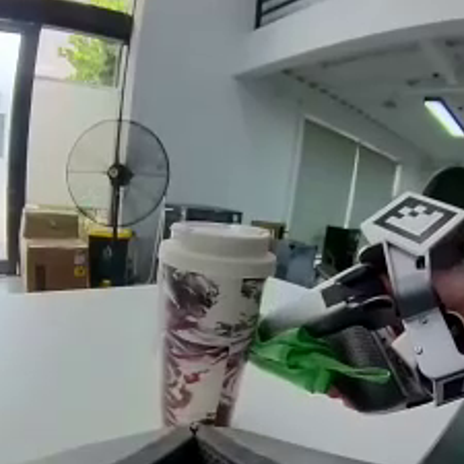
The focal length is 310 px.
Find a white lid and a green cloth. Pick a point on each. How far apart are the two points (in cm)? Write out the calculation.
White lid: pixel (217, 240), depth ≈ 20.4 cm
Green cloth: pixel (310, 359), depth ≈ 22.4 cm
Gap across the image ≈ 11.4 cm
Depth gap = 22.4 - 20.4 = 2.0 cm
Distance = √(gap across the image² + depth gap²) = √(11.4² + 2.0²) = 11.6 cm
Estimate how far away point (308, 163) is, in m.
4.202
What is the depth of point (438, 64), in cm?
197.3
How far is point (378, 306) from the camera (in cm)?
21.3
